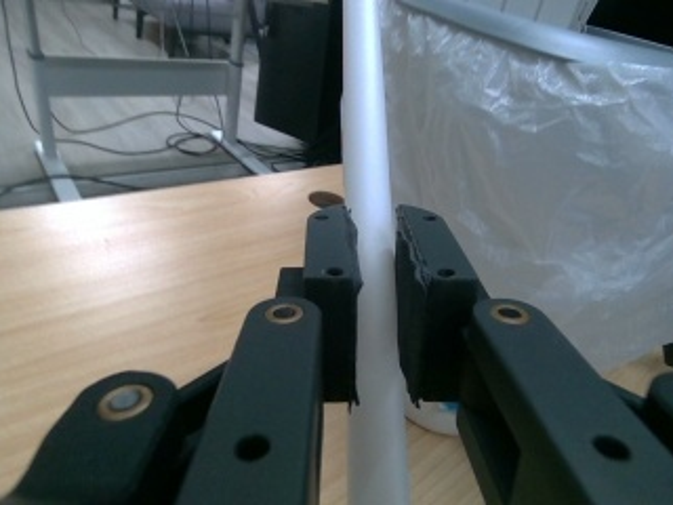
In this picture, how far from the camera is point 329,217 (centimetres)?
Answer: Approximately 11.0 cm
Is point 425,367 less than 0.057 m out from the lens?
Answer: No
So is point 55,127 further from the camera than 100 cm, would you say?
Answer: Yes
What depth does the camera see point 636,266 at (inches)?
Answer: Approximately 7.8 in
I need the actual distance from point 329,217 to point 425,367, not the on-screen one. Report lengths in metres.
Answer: Approximately 0.043 m
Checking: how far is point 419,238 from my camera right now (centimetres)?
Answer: Approximately 9.6 cm
